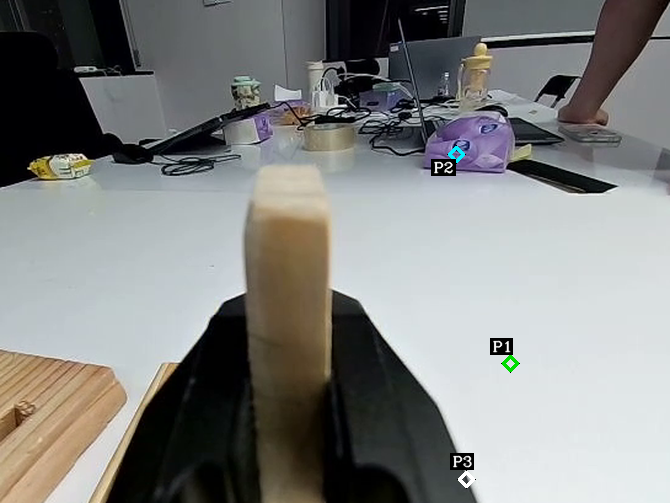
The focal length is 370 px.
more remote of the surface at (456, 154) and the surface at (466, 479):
the surface at (456, 154)
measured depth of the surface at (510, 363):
193 mm
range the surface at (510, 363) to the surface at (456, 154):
368 mm
